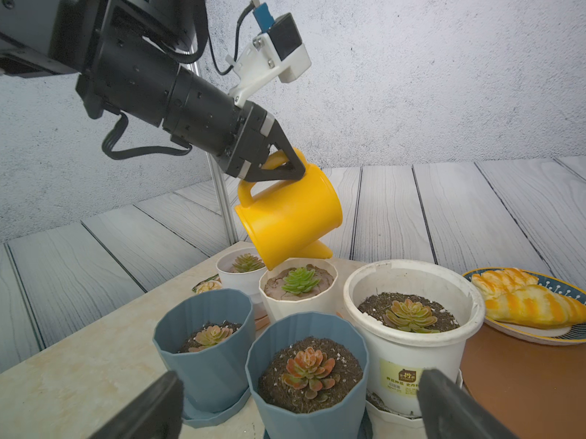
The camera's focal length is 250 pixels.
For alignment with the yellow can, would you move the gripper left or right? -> left
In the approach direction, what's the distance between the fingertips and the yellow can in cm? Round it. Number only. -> 22
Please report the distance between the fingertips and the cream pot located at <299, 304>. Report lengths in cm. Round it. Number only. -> 27
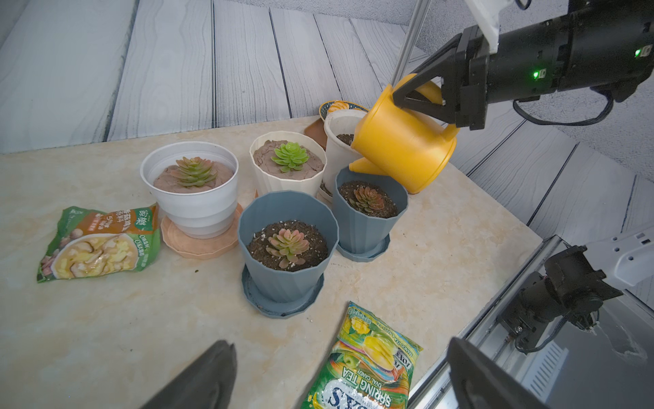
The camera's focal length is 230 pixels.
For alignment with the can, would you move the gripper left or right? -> right
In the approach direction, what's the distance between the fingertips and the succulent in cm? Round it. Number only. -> 32
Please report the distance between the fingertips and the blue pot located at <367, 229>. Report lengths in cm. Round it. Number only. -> 30
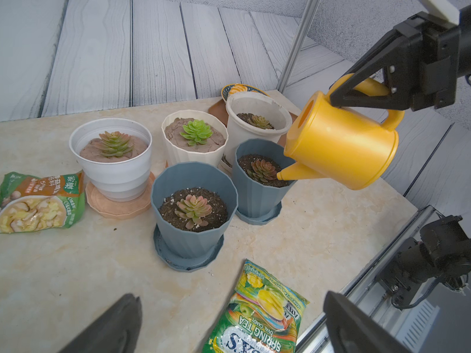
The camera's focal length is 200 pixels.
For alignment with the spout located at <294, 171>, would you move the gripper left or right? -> right
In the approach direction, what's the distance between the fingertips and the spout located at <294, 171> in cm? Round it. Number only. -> 24
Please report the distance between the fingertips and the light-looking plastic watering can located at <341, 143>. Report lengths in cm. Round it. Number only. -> 24
